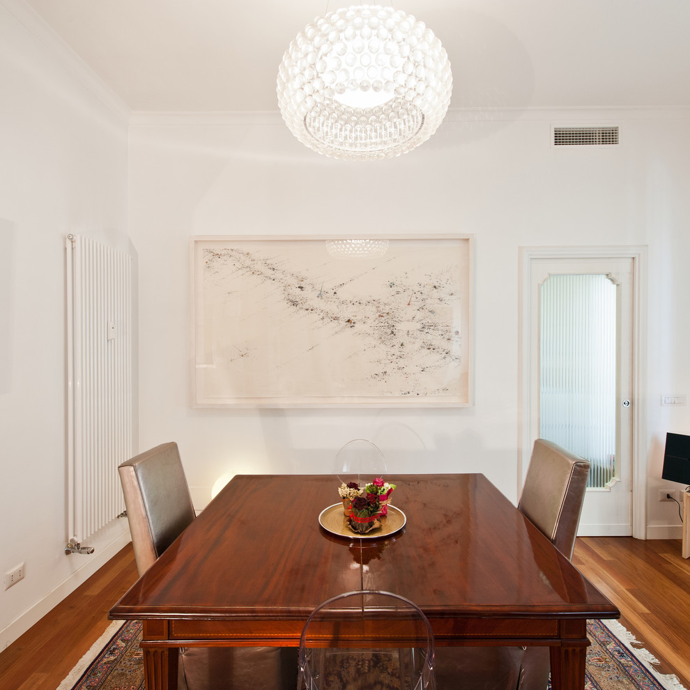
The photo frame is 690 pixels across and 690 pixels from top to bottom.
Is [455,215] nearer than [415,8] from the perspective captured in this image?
No

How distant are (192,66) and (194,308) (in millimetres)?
1500

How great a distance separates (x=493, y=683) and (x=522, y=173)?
303 cm

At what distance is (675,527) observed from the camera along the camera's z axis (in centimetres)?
322

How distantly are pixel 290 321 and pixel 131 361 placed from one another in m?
1.14

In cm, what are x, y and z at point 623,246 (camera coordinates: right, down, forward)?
(197, -70, 321)

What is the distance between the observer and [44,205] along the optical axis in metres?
2.38

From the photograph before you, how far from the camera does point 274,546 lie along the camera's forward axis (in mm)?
1480

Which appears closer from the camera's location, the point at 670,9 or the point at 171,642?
the point at 171,642

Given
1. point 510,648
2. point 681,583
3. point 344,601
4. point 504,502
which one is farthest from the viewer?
point 681,583

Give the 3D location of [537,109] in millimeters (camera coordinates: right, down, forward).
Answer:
(1361, -1662, 3209)

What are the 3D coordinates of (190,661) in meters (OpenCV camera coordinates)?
(-0.48, 0.98, 1.41)

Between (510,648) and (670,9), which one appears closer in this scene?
(510,648)

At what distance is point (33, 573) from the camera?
2258mm

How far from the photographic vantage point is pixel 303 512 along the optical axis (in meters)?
1.79

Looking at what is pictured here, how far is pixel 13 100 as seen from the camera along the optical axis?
215 cm

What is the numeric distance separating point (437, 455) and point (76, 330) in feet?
8.00

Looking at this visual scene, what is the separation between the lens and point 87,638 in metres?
2.14

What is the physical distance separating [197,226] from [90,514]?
78.1 inches

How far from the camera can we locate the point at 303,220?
325 centimetres

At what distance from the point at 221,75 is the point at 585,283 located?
9.23 feet

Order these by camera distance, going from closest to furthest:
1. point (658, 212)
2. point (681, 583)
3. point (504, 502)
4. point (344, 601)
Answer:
point (344, 601), point (504, 502), point (681, 583), point (658, 212)

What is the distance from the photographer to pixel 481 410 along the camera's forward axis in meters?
3.25
